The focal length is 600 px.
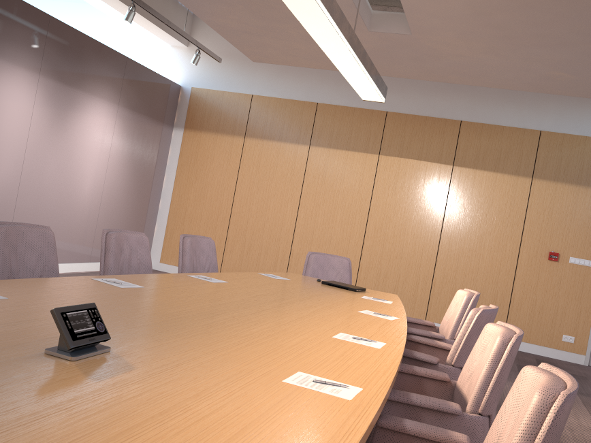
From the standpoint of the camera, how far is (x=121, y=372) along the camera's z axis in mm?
1750

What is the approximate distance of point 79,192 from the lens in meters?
8.01

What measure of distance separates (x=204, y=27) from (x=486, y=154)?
4.94 meters

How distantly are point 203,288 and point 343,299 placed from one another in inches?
44.6

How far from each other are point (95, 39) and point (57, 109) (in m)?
1.46

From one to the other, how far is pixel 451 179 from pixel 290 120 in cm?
261

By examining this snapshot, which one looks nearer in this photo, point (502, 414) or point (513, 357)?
point (502, 414)

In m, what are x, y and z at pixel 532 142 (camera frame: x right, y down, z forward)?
(3.28, -1.09, 8.27)

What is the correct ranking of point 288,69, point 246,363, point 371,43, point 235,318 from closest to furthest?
1. point 246,363
2. point 235,318
3. point 371,43
4. point 288,69

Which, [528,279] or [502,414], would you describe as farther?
[528,279]

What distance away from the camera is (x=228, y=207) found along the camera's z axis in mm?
9587

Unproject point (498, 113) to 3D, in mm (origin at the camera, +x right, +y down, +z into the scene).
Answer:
(2858, -1518, 8423)

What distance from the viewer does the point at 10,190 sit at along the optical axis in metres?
6.89

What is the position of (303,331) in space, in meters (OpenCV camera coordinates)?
(0.04, 0.52, 2.84)

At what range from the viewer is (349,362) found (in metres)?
2.38

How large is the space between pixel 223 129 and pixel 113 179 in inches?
77.5

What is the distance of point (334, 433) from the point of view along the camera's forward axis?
1548 mm

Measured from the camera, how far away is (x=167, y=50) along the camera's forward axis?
997 cm

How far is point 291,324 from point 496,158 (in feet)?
20.6

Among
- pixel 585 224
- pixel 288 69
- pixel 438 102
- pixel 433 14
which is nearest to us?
pixel 433 14

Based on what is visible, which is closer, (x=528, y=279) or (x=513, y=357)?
(x=513, y=357)

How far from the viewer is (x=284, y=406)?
170 cm

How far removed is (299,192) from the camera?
9.24m
